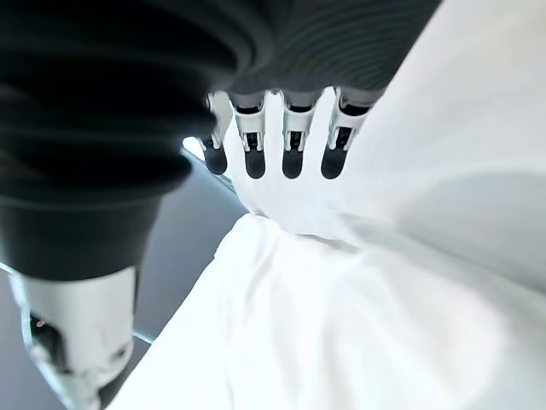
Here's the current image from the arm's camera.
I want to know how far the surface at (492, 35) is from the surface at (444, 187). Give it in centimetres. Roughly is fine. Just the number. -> 10
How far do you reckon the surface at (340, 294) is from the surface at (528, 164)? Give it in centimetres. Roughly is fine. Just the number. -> 19
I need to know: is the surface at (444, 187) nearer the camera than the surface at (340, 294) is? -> yes
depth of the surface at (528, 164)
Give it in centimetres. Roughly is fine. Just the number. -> 17
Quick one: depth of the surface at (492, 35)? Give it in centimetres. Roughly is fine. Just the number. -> 16
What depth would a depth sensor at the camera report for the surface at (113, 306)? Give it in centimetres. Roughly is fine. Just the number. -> 10
